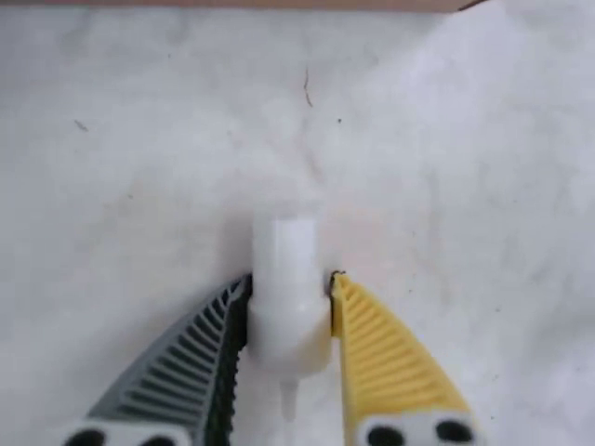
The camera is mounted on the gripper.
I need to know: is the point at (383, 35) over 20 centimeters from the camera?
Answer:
no
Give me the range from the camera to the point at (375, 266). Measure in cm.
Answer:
13.1 centimeters
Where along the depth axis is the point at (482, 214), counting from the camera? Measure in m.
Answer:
0.137 meters
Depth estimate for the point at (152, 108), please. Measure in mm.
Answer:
110 millimeters
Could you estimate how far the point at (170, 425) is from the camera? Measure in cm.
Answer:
7.6 centimeters
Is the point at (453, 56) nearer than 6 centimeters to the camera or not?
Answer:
no
